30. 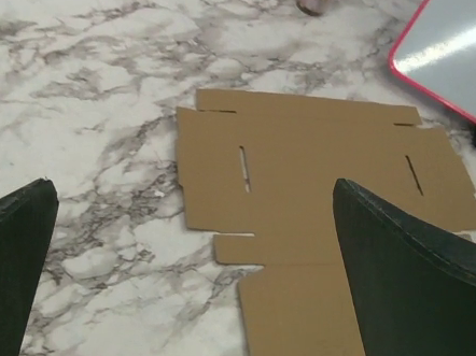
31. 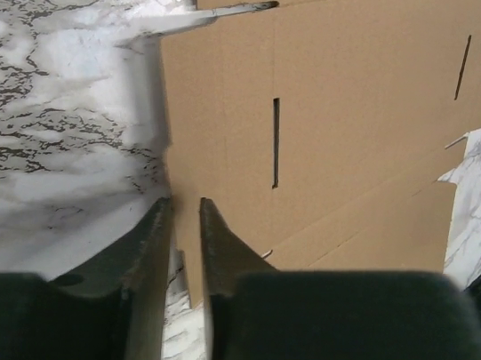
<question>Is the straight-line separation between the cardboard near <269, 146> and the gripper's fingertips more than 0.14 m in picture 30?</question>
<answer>yes</answer>
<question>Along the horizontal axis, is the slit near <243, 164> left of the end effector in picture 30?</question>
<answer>no</answer>
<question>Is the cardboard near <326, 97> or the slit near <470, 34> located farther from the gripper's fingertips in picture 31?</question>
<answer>the slit</answer>
